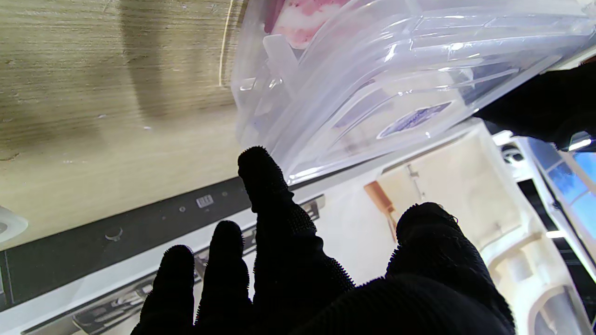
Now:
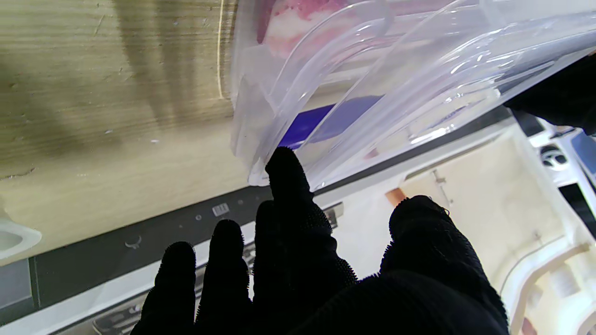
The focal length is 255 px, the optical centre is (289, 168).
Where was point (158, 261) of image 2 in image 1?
[143, 254]
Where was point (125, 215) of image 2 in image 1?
[106, 206]
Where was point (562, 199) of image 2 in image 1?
[520, 194]
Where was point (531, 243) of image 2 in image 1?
[493, 233]
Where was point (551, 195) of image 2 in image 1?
[511, 190]
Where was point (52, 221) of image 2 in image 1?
[29, 211]
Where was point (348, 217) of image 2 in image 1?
[330, 209]
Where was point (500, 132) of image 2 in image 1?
[467, 130]
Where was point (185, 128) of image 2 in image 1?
[178, 115]
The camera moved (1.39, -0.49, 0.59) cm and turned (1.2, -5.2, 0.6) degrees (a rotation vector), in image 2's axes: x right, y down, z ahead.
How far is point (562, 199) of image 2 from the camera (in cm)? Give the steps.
Same point in image 1: (520, 194)
Lens distortion: too large to triangulate
Depth by eye ≈ 74.1 cm
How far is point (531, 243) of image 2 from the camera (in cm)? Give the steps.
Same point in image 1: (493, 233)
Lens distortion: small
Corrected for the turn = (493, 233) rotated by (-1.2, 5.2, -0.6) degrees = (536, 242)
Shift in x = 536 − 531 = 5 px, too small to triangulate
Depth by eye ≈ 68.3 cm
